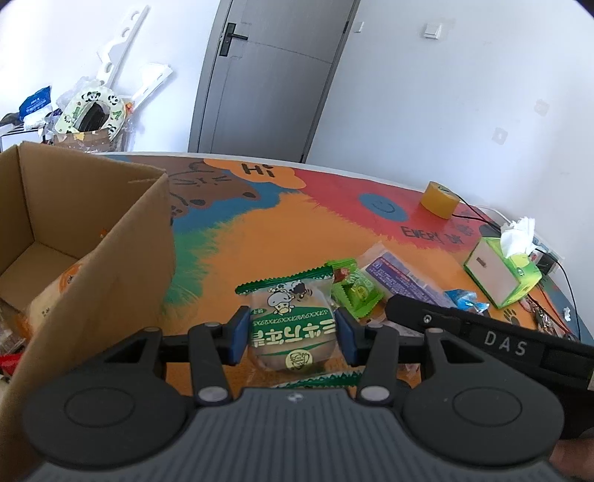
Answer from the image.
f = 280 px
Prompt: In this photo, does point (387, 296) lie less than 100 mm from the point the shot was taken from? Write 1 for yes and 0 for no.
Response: 0

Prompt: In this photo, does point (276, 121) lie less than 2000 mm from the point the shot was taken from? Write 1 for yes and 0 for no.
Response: 1

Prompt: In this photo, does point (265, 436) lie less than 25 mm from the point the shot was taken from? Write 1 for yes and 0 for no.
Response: 0

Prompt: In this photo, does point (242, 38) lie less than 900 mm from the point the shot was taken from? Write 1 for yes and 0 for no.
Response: 0

